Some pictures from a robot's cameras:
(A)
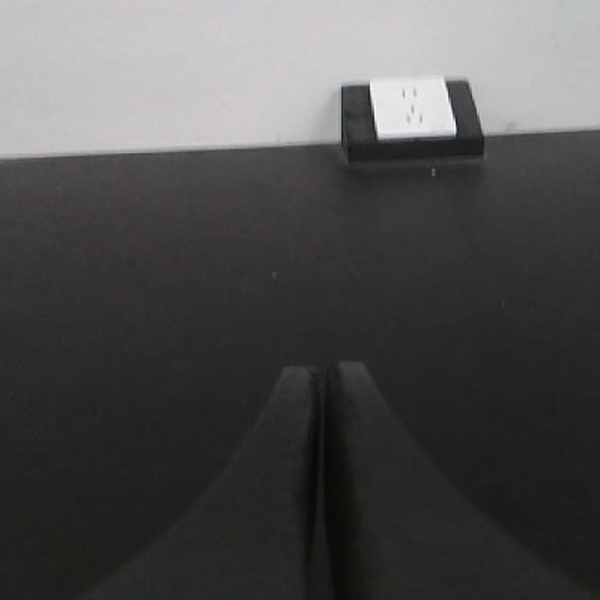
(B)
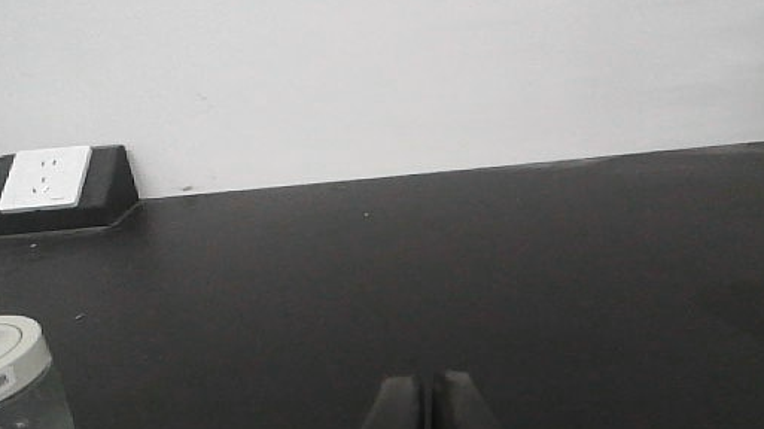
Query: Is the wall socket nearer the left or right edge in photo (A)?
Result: right
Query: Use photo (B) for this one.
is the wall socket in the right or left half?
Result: left
